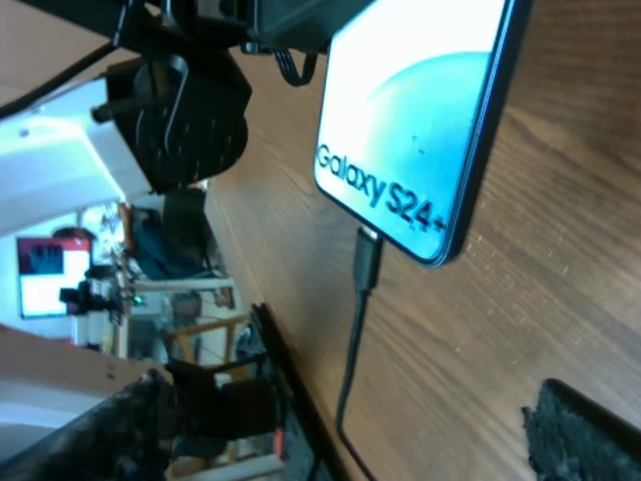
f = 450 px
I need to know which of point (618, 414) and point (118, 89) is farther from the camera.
Point (118, 89).
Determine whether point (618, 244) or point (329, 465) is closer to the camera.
Point (618, 244).
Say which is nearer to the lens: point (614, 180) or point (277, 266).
Point (614, 180).
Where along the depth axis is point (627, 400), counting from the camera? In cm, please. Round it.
20 cm.
